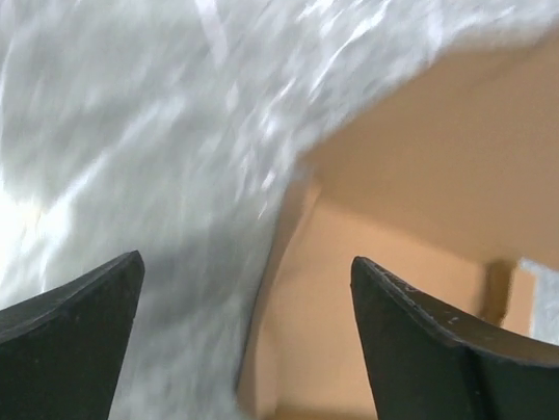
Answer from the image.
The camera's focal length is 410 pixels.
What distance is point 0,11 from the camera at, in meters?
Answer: 0.198 meters.
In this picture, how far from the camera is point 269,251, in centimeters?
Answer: 25.4 centimeters.
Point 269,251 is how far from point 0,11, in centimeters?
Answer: 19.2 centimeters.
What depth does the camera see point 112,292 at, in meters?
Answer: 0.118 meters.
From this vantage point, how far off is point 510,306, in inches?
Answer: 12.1 inches.
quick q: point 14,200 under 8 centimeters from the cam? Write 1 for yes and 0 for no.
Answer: 0
